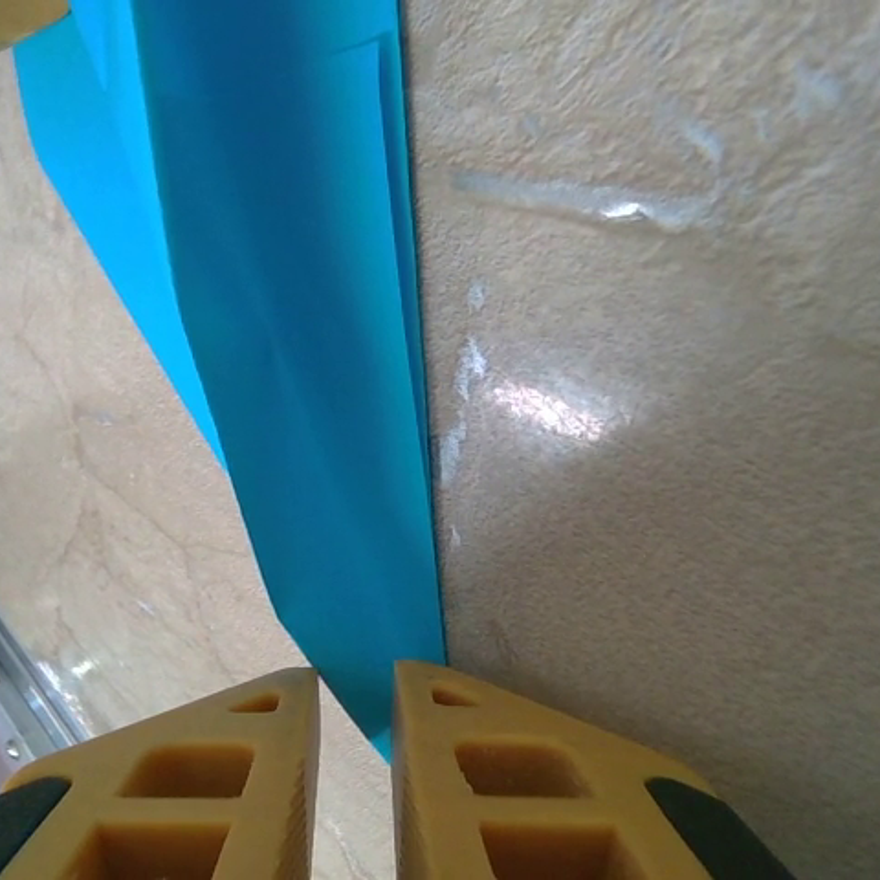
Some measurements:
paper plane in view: Yes
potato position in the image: Not visible
